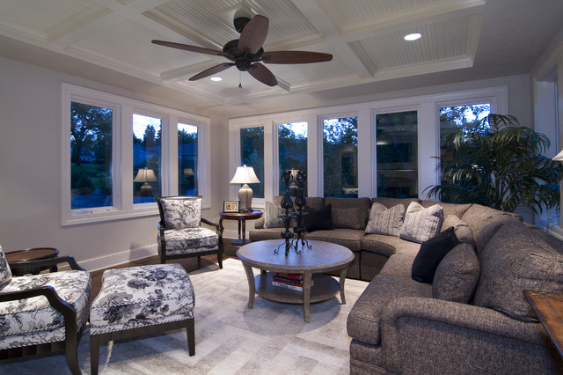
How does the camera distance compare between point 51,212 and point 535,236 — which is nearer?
point 535,236

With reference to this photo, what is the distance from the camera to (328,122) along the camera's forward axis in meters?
5.32

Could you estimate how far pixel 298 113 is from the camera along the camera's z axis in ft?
18.0

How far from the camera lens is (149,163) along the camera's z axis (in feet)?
16.5

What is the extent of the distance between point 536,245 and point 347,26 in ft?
7.97

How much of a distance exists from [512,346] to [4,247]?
4390 mm

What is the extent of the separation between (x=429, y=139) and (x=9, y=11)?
4.80 m

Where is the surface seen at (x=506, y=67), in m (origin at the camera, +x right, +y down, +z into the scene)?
(2.59, -1.38, 3.61)

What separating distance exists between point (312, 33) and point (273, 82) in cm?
61

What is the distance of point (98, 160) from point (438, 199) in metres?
4.79

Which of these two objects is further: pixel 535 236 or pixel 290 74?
pixel 290 74

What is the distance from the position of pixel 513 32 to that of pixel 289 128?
3519 mm

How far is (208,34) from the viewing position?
316 centimetres

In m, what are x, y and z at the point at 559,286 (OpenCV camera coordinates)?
(1.09, 0.39, 1.23)

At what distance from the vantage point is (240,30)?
287 centimetres

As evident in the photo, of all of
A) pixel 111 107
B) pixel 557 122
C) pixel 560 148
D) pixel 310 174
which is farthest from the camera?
pixel 310 174

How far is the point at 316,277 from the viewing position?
3.11 m

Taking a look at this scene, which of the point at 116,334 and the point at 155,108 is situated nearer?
the point at 116,334

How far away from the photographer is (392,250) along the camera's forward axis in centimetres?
331

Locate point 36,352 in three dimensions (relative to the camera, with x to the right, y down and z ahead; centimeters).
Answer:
(-140, 94, 179)

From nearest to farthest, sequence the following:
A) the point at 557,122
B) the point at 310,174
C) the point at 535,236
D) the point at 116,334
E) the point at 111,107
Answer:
the point at 535,236, the point at 116,334, the point at 557,122, the point at 111,107, the point at 310,174

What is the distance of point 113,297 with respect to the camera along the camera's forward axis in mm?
1970

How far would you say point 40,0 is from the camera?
99.7 inches
